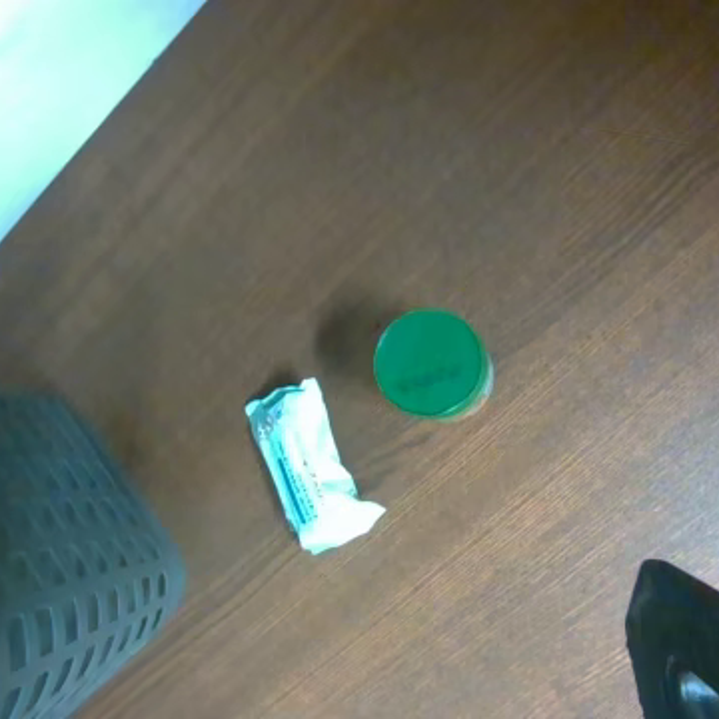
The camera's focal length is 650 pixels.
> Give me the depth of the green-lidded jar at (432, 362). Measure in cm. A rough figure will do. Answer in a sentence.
That's 39 centimetres.
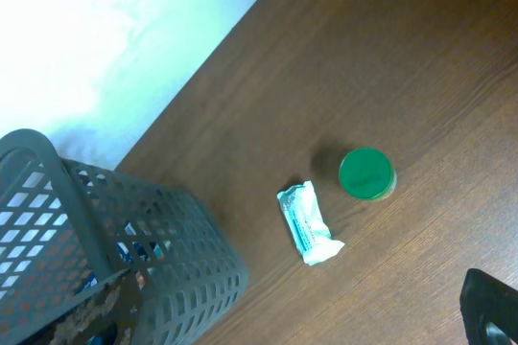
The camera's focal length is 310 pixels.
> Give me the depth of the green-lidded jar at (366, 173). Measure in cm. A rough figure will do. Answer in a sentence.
That's 39 centimetres.
